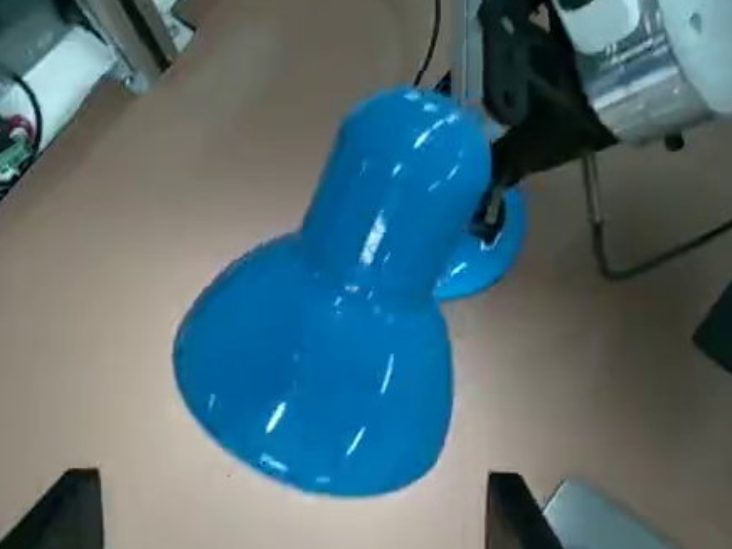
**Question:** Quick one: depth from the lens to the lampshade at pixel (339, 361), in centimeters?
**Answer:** 22.7

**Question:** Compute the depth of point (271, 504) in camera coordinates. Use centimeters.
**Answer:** 50.7

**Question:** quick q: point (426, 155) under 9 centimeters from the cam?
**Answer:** No.

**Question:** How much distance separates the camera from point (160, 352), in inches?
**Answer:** 20.6

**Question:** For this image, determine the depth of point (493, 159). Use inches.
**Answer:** 15.0

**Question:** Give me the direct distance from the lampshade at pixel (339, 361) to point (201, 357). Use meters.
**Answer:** 0.053

